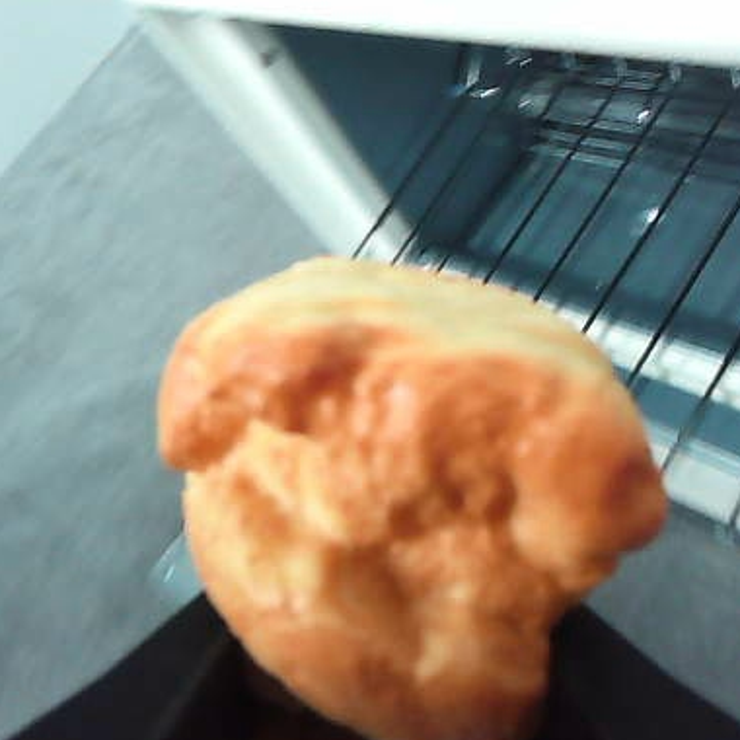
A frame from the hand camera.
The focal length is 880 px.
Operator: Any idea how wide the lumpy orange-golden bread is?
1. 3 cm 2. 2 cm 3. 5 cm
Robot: 3
